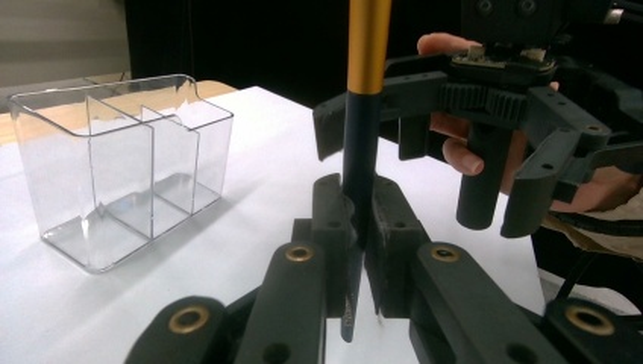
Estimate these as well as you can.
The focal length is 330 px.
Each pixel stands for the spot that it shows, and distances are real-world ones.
What is the Euclidean distance between the spot at (470, 62) and the spot at (196, 31)?

about 53.0 in

Which has the lower depth value, the spot at (407, 85) or the spot at (18, 76)?

the spot at (407, 85)

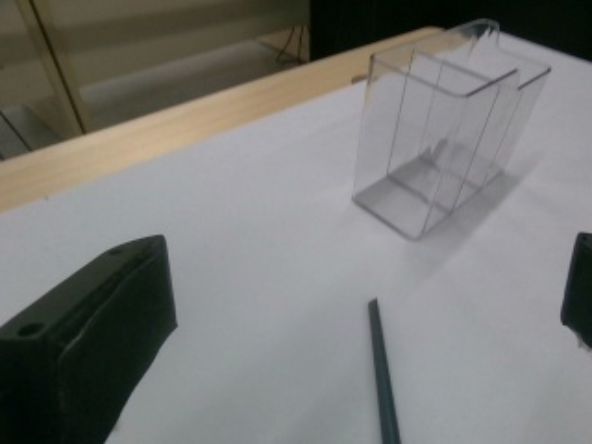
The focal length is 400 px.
What is the Euclidean distance between the box at (448, 130) and the spot at (126, 134)?

about 11.4 in

Which has the lower depth value, the spot at (533, 73) or the box at (448, 130)?

the box at (448, 130)

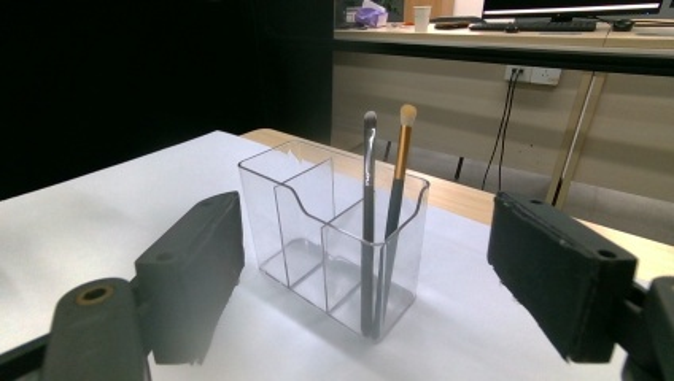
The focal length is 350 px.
What is the Euclidean distance between the gold-handled brush at (398, 169) and the spot at (620, 61)?

about 33.9 in

Which has the lower depth value, the spot at (606, 326) or the organiser at (334, 238)?

the spot at (606, 326)

